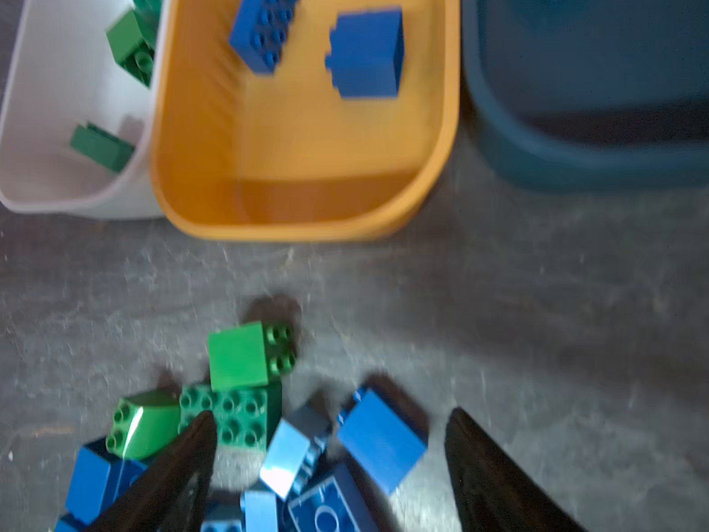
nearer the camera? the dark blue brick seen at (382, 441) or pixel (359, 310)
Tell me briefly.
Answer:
The nearer one is the dark blue brick seen at (382, 441).
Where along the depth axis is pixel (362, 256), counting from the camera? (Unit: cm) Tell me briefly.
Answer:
Maybe 19.3 centimeters.
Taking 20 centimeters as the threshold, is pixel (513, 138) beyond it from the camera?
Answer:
No.
